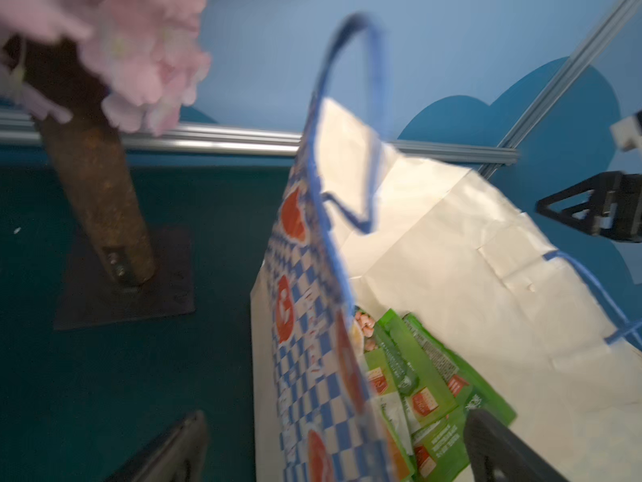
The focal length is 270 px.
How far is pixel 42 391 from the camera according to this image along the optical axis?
0.281 m

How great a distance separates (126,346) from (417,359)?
0.344 metres

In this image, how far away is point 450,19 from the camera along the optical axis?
1.593 feet

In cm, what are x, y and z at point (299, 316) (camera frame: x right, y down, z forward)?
(-1.3, 4.5, 16.8)

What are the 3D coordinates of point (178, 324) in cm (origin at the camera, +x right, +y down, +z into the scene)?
(-17.8, 10.0, 34.7)

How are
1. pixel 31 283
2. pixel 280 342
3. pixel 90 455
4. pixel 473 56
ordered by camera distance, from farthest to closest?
pixel 473 56 → pixel 31 283 → pixel 90 455 → pixel 280 342

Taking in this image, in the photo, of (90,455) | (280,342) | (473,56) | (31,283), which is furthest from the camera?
(473,56)

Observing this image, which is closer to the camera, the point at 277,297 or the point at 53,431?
the point at 277,297

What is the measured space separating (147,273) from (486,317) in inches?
16.40

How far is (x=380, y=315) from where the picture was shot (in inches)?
14.81

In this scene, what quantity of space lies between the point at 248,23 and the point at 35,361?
0.461 m

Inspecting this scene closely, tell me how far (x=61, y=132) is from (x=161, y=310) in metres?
0.214

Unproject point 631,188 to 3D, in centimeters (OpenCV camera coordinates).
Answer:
(32.1, -5.1, 26.0)

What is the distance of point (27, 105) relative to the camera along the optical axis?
6.43 inches

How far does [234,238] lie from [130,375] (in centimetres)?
20.9

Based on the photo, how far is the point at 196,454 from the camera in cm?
8.5

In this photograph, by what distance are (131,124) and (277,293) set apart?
138mm

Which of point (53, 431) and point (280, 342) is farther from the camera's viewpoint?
point (53, 431)

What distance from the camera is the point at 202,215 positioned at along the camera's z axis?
0.449m

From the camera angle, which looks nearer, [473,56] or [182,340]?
[182,340]

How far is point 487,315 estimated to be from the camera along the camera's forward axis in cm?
28.9

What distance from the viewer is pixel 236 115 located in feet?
1.629

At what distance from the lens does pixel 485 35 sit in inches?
20.68
